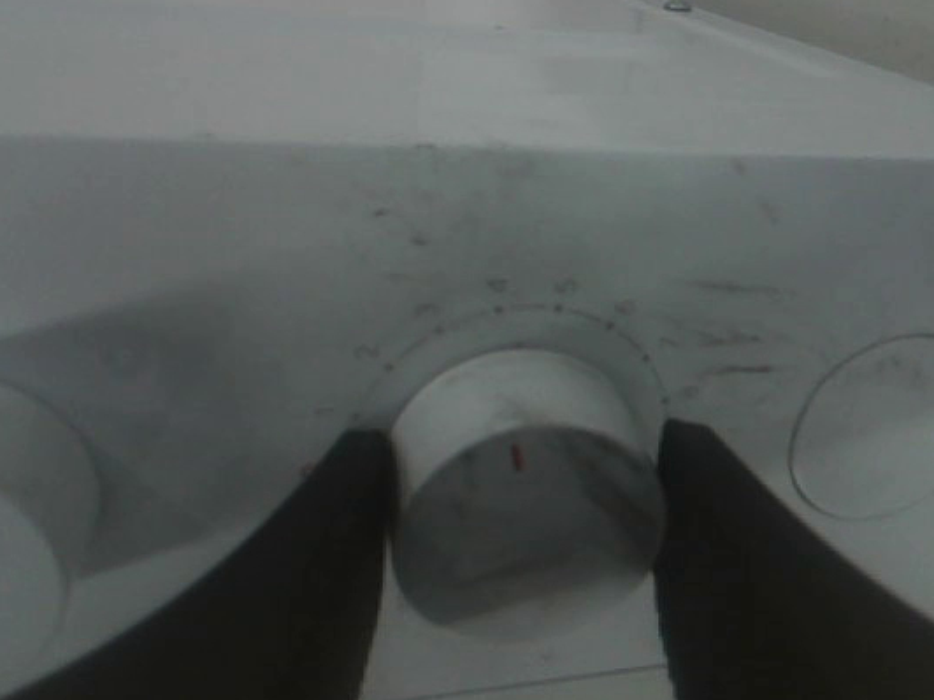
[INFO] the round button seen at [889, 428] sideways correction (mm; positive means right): 60
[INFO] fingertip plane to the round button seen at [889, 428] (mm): 21
